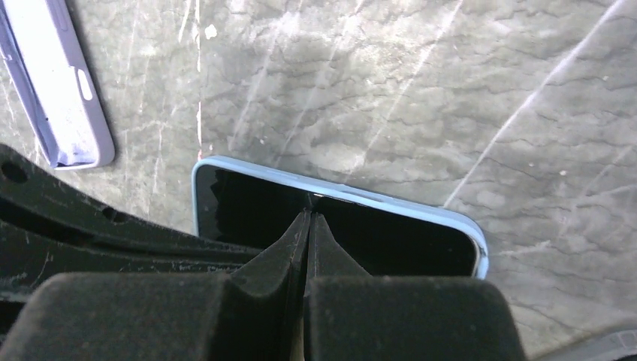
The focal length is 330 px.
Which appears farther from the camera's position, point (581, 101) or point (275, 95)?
point (275, 95)

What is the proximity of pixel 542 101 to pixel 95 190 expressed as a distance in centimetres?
29.3

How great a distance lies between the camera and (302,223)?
12.6cm

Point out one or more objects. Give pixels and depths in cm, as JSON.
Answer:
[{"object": "phone", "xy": [249, 214], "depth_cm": 17.4}, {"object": "light-blue case", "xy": [391, 201], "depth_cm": 14.2}, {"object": "lilac case", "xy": [68, 90], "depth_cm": 22.3}]

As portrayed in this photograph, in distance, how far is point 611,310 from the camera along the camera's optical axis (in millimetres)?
121

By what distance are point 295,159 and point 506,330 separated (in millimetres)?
139

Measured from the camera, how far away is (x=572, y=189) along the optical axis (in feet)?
0.379

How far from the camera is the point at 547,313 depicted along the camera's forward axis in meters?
0.132

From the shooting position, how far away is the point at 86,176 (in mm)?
252

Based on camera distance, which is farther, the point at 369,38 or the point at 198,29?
the point at 198,29

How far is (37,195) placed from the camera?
10.4cm

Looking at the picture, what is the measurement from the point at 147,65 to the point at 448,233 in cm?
18.6

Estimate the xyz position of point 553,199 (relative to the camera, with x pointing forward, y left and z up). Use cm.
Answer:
(11.9, -8.5, -0.8)

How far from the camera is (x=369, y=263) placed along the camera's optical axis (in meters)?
0.152

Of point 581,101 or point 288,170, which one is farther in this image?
point 288,170

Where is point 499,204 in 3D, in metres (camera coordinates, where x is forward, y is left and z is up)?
(0.128, -0.069, -0.010)

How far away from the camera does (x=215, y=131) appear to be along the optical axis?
181mm

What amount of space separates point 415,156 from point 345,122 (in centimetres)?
3.4
